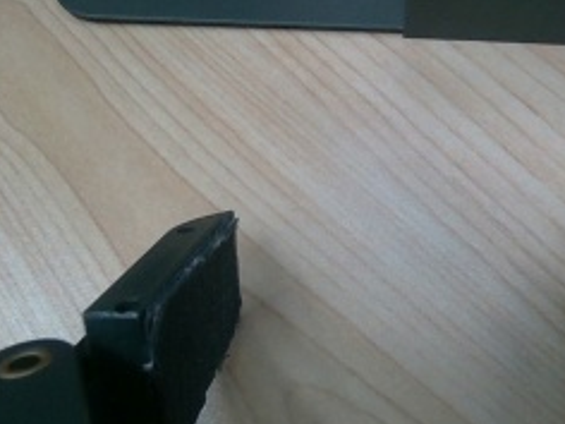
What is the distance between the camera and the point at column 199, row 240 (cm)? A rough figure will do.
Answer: around 9 centimetres
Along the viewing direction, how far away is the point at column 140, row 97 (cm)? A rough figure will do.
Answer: around 14 centimetres
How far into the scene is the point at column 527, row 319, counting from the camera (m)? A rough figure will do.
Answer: around 0.10 metres
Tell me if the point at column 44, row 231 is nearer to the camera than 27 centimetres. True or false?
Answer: true
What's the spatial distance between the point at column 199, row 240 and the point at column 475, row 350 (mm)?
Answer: around 55 millimetres
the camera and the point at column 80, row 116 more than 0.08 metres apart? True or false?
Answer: true
